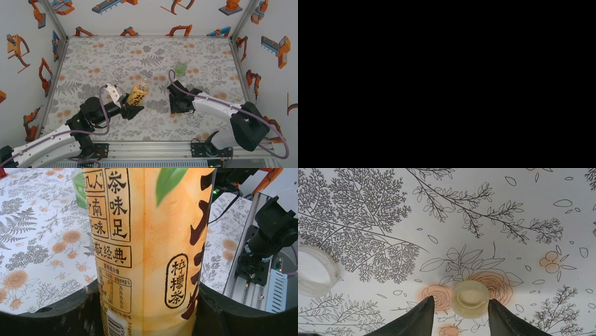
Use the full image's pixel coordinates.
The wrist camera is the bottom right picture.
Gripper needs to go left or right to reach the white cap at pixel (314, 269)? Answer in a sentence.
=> Relative to the gripper, the white cap at pixel (314, 269) is on the left.
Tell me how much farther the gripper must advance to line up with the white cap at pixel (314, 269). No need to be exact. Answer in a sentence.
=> The forward offset of the white cap at pixel (314, 269) from the gripper's fingertips along the gripper's axis is 1 in.
